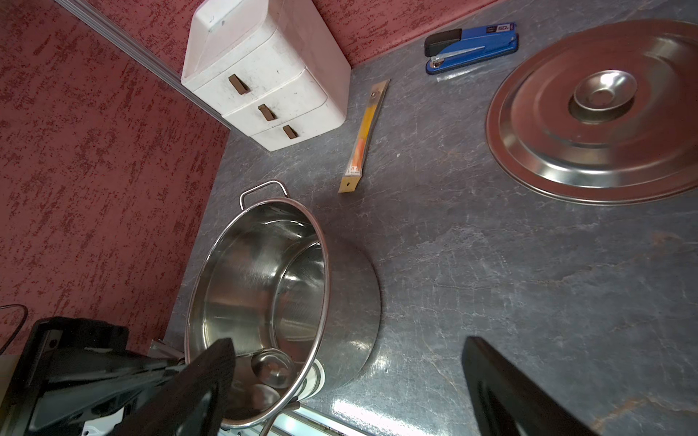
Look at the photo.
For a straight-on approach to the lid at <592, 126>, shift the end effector 0.32 m to the right and 0.04 m up.
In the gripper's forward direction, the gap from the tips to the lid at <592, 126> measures 0.27 m.
